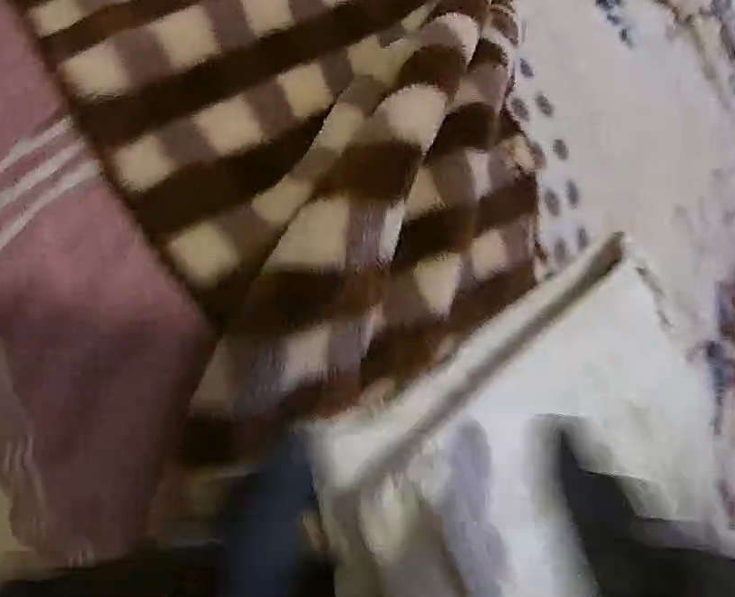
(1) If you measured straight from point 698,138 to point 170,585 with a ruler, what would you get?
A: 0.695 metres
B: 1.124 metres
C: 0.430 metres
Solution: C
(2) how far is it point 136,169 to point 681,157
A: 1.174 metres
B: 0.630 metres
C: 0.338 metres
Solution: C
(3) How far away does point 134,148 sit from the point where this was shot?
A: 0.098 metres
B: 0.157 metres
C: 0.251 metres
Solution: B
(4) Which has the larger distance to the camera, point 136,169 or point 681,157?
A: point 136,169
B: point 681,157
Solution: B
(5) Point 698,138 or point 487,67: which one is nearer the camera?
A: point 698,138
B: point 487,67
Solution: B
